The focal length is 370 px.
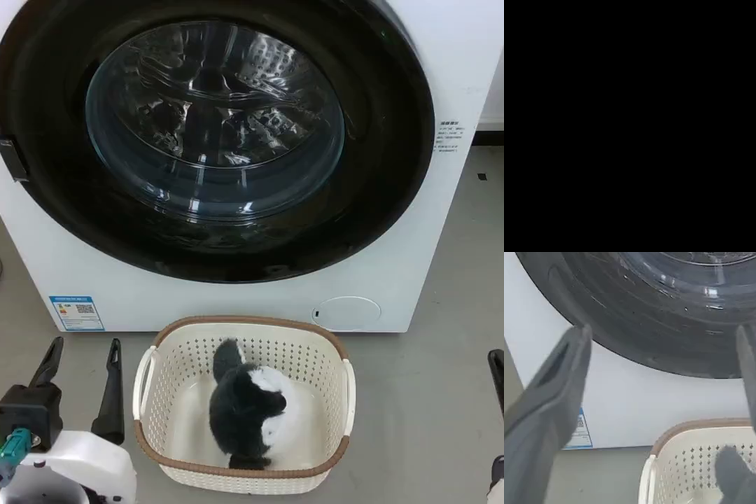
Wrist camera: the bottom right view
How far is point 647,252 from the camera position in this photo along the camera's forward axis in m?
0.454

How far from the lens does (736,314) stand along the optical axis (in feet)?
1.502

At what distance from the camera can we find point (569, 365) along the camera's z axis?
0.095m

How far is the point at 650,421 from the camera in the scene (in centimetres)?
64.0

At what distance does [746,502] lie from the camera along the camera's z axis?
0.431 meters

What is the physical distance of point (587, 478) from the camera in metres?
0.701

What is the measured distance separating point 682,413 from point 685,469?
0.085 m

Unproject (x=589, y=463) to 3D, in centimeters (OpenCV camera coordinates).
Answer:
(-7.1, 15.1, 72.2)

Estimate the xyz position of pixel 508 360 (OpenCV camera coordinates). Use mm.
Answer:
(-299, -47, 967)

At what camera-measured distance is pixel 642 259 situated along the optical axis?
45.7 centimetres

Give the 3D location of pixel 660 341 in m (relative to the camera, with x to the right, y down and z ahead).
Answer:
(0.039, -0.046, 0.479)

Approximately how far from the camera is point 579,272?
426 millimetres

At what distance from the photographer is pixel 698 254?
18.24 inches

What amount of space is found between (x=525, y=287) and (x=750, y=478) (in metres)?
0.358
